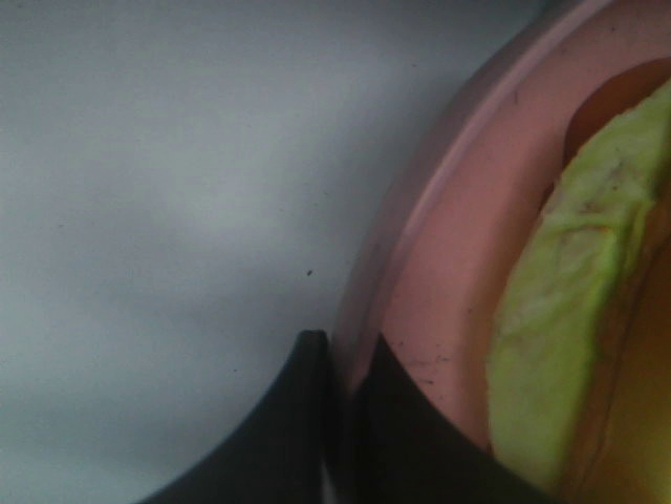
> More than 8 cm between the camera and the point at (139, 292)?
yes
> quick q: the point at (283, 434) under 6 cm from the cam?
no
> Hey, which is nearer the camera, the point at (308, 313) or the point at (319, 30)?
the point at (319, 30)
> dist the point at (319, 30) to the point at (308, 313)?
11.8 cm
